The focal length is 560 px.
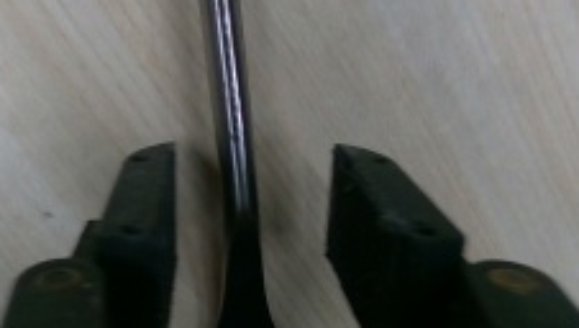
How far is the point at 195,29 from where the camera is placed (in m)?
0.106

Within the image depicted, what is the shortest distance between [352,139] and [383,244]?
46mm

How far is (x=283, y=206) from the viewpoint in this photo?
0.119 metres

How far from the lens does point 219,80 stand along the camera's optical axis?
10.5cm

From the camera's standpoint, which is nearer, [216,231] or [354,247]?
[354,247]

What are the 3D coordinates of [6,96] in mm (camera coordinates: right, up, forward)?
(-53, 13, 98)

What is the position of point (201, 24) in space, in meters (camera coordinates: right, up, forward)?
(-0.017, 0.027, 0.105)

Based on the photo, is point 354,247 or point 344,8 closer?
point 354,247

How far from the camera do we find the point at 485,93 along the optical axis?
12.6 centimetres

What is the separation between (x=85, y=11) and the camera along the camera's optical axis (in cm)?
9.9

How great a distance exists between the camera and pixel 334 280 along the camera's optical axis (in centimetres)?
12.7

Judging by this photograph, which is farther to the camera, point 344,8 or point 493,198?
point 493,198

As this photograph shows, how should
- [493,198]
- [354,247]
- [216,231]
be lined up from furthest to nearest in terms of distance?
[493,198] → [216,231] → [354,247]

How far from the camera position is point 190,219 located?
0.100 meters

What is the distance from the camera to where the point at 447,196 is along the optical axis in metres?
0.130

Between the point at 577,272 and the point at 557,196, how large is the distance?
21 millimetres

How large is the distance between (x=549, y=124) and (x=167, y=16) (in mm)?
87

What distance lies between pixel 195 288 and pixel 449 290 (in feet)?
0.151

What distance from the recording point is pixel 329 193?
0.121m

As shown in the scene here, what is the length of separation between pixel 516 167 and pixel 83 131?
0.095 meters

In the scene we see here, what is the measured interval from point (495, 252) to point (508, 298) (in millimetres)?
71

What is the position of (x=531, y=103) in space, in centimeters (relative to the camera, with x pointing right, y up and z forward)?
(5.2, 1.3, 13.0)

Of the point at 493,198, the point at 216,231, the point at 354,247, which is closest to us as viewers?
the point at 354,247
